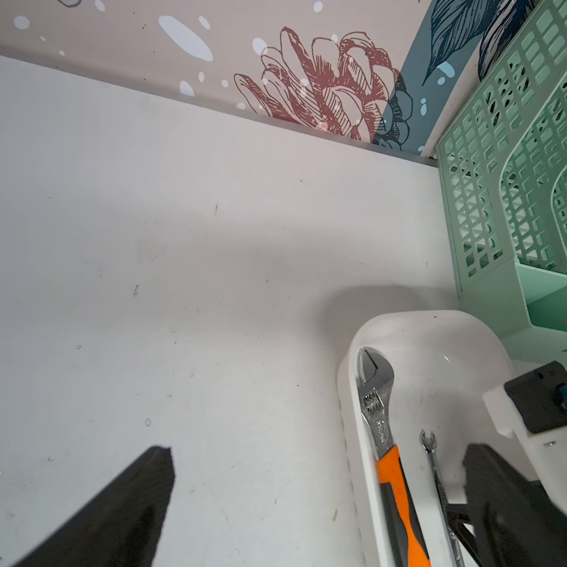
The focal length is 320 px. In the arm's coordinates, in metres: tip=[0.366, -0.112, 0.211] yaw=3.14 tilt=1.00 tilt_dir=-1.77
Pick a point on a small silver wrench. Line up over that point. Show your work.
Small silver wrench: pixel (436, 472)
Going straight down, the gripper lands at: (251, 462)
Offset right in the image ≈ 0.172 m
Offset up in the image ≈ -0.009 m
Image right, in the arm's axes = (cos(yaw), sin(yaw)) = (cos(3.14), sin(3.14)) = (-1.000, 0.002)
Image up, in the arm's axes = (-sin(yaw), cos(yaw)) = (-0.002, -1.000)
Move = offset right * image right + offset up * image up = 0.172 * (-1.000, 0.002) + (-0.009) * (-0.002, -1.000) = (-0.172, 0.009) m
New position = tip + move = (0.366, -0.112) + (-0.172, 0.009) = (0.194, -0.103) m
Distance to move = sqrt((-0.172)^2 + 0.009^2) = 0.172 m
Lined up before moving (within 0.02 m)? 0.172 >= 0.02, so no
